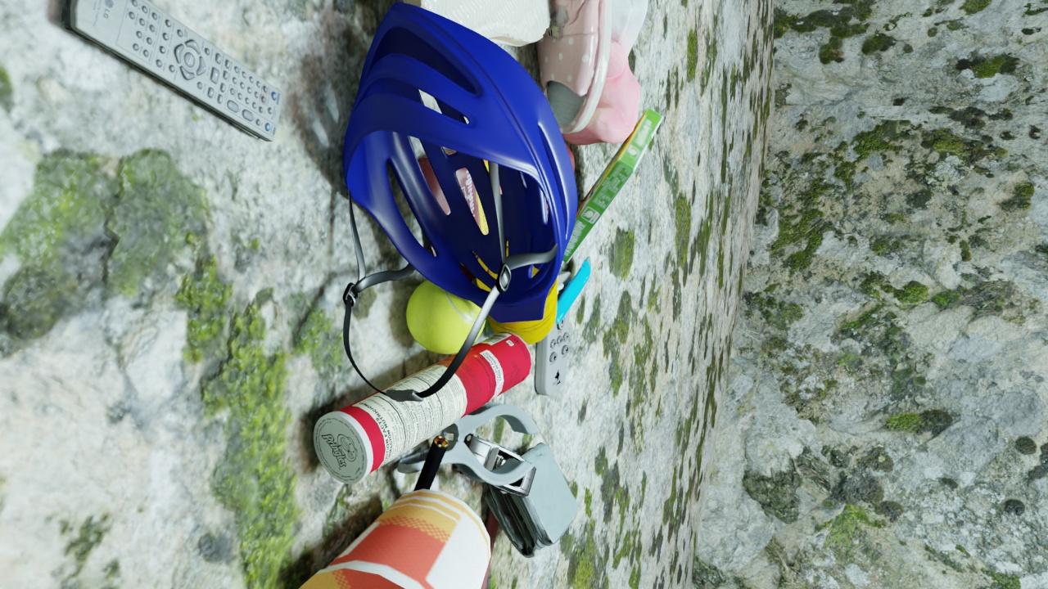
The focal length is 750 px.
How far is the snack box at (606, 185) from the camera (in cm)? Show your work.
Edges: (661, 114), (563, 256)
True span across the view ≈ 20.8 cm
Span in pixels = sqrt((661 - 563)^2 + (256 - 114)^2) = 173 px
Depth = focal length * true span / span in pixels = 750 * 20.8 / 173 = 90.2 cm
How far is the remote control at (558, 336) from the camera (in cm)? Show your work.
Edges: (563, 272), (552, 397)
True span across the view ≈ 15.6 cm
Span in pixels = sqrt((563 - 552)^2 + (397 - 272)^2) = 125 px
Depth = focal length * true span / span in pixels = 750 * 15.6 / 125 = 93.6 cm
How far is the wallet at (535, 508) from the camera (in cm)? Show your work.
Edges: (522, 456), (567, 530)
True span across the view ≈ 9.8 cm
Span in pixels = sqrt((567 - 522)^2 + (530 - 456)^2) = 87 px
Depth = focal length * true span / span in pixels = 750 * 9.8 / 87 = 84.5 cm
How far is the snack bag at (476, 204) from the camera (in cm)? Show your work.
Edges: (420, 169), (575, 160)
True span across the view ≈ 14.8 cm
Span in pixels = sqrt((575 - 420)^2 + (169 - 160)^2) = 155 px
Depth = focal length * true span / span in pixels = 750 * 14.8 / 155 = 71.6 cm
